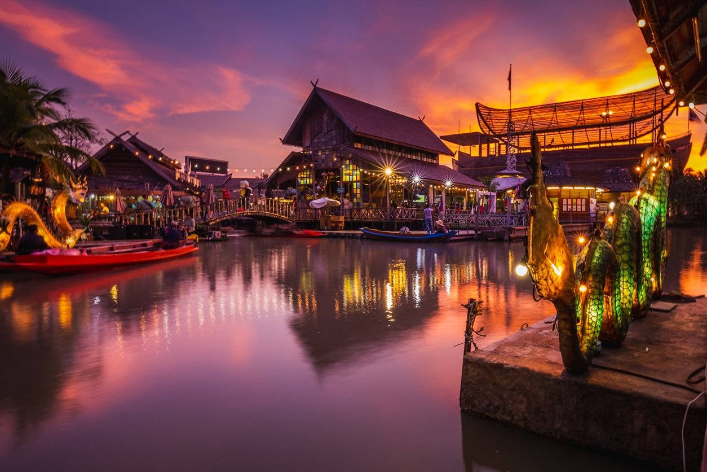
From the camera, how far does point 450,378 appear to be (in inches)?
175

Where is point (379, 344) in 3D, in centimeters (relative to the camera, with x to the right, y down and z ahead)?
(33, 140, 556)

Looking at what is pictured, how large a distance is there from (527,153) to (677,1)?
122ft

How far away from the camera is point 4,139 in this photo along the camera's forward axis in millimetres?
14766

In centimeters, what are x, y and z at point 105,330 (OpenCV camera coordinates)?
(-368, 139, 637)

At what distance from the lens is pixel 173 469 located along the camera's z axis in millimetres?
2986

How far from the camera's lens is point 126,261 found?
1279 cm

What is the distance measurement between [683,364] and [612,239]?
1.19 m

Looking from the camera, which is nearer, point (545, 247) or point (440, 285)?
point (545, 247)

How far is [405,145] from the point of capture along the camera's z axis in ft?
108

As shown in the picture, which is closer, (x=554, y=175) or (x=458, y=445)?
(x=458, y=445)

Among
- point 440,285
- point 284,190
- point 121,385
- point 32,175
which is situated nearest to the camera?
point 121,385

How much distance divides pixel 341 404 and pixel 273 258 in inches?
479

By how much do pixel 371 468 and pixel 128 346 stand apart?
4.02m

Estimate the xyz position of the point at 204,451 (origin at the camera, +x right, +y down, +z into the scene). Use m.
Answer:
(-1.10, 1.60, 3.19)

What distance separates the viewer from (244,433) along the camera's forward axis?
3436 mm

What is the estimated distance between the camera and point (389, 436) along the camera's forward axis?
11.1 feet

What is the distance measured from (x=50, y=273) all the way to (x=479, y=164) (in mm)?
37234

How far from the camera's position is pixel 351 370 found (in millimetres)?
4688

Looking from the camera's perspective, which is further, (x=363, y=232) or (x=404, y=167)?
(x=404, y=167)

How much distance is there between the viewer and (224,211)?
28141 millimetres

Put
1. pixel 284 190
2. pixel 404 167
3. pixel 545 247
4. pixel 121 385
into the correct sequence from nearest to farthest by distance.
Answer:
pixel 545 247 → pixel 121 385 → pixel 404 167 → pixel 284 190

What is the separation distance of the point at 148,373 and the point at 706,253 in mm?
19039
